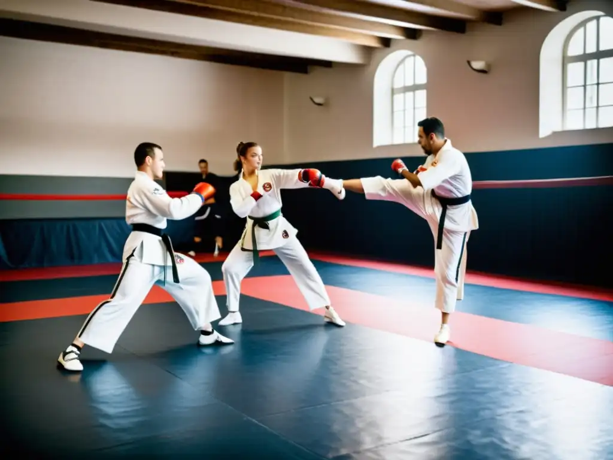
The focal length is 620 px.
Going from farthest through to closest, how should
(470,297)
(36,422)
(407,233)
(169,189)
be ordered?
(169,189) → (407,233) → (470,297) → (36,422)

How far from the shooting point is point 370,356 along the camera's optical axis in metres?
3.49

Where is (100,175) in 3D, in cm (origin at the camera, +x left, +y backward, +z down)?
(329, -993, -86)

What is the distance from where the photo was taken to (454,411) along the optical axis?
8.46 feet

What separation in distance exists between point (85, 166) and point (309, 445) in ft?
28.1

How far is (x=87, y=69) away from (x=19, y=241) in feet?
10.6

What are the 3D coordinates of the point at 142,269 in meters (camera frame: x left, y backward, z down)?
(0.88, -3.33, 0.21)

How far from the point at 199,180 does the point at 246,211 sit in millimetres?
6901

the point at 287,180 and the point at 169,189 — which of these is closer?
the point at 287,180

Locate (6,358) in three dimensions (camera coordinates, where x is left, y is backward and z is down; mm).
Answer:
(1657, -3436, 709)

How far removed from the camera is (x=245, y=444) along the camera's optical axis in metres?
2.24

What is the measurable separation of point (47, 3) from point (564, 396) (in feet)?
22.2

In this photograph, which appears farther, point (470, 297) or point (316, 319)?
point (470, 297)

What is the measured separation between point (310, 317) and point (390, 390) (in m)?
1.78

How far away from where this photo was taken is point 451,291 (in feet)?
12.5

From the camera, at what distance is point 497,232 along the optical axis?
7262 millimetres

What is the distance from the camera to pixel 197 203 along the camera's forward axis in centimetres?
331

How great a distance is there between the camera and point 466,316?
464 cm

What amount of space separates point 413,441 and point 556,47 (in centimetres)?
628

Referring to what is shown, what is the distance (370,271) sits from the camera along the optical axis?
7.55m

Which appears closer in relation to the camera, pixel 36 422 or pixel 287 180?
pixel 36 422

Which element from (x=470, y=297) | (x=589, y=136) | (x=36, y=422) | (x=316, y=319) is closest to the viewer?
(x=36, y=422)

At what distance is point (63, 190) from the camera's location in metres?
9.57
